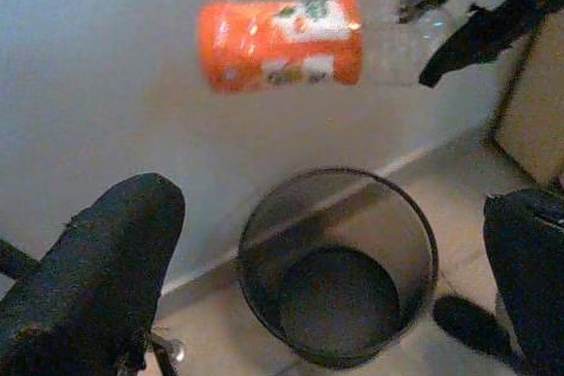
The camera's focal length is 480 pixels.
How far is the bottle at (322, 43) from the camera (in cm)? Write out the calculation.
Real size ~ 16.0 cm
Opposite edges: (200, 46), (441, 41)
Size in pixels = sqrt((441 - 200)**2 + (46 - 41)**2) = 241 px
Depth = focal length * real size / size in pixels = 480 * 16.0 / 241 = 31.9 cm
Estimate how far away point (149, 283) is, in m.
0.08
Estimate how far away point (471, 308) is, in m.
0.83
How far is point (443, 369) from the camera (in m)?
0.79
